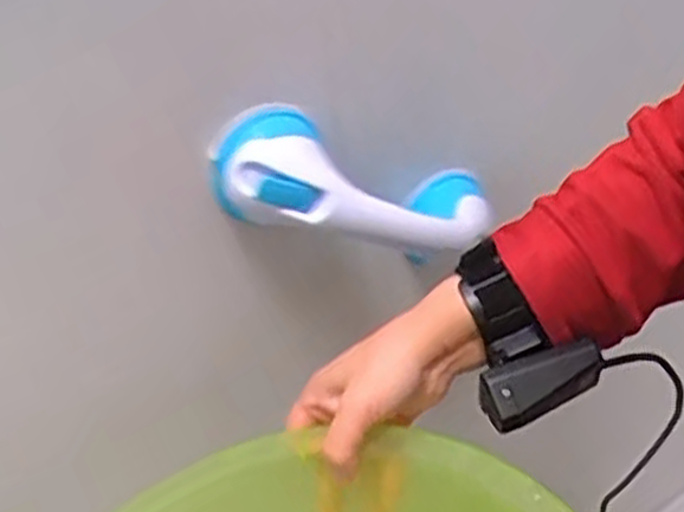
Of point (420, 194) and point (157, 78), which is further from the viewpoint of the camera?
point (420, 194)

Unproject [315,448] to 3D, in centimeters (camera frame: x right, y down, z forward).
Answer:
(-1.6, 11.3, 50.5)

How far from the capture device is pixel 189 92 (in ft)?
1.810

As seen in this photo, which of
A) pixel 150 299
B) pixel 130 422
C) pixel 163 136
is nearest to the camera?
pixel 163 136

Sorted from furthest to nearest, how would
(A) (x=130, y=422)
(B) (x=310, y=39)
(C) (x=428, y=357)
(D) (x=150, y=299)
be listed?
(A) (x=130, y=422), (D) (x=150, y=299), (B) (x=310, y=39), (C) (x=428, y=357)

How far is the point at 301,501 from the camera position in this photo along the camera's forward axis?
0.525 meters

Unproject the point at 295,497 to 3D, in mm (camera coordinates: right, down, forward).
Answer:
(-28, 147, 523)

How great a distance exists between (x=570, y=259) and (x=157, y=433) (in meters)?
0.547

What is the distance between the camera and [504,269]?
1.574 ft

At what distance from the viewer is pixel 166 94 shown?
53.0 centimetres

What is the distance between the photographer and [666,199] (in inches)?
17.77

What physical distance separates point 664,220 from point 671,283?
0.039 m

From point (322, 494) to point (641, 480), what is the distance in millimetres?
301

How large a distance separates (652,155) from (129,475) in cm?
64.6

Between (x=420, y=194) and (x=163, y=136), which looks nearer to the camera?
(x=163, y=136)

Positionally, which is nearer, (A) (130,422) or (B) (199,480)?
(B) (199,480)

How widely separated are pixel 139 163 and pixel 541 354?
29.4 cm

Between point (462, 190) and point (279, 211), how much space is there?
0.622 ft

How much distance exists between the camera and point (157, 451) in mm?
896

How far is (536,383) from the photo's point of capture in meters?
0.464

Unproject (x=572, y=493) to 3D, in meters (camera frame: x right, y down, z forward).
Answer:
(0.194, 0.200, 0.718)

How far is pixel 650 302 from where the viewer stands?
48.3 cm

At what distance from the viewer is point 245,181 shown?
59.1 centimetres
